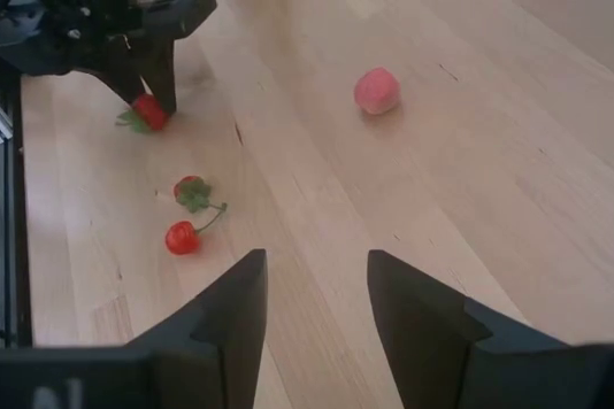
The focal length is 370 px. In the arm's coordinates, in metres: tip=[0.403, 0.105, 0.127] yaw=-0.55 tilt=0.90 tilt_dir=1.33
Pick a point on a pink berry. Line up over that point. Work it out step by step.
Pink berry: at (376, 87)
Going straight down, the gripper lands at: (392, 336)
Gap right in the picture ~ 0.014 m (measured parallel to the ground, though from here the point appears left of the landing spot)
Gap up in the picture ~ 0.165 m
Picture right, in the arm's axes = (cos(yaw), sin(yaw)) = (cos(-0.55), sin(-0.55)) = (0.853, -0.523)
Picture up, in the arm's axes = (-sin(yaw), cos(yaw)) = (0.523, 0.853)
Move = gap right * picture right + gap up * picture up = 0.014 * (0.853, -0.523) + 0.165 * (0.523, 0.853) = (0.098, 0.133) m
New position = tip + move = (0.403, 0.105) + (0.098, 0.133) = (0.501, 0.238) m
Length of the move = sqrt(0.098**2 + 0.133**2) = 0.165 m
Lined up to begin with (within 0.02 m)? 0.165 >= 0.02, so no
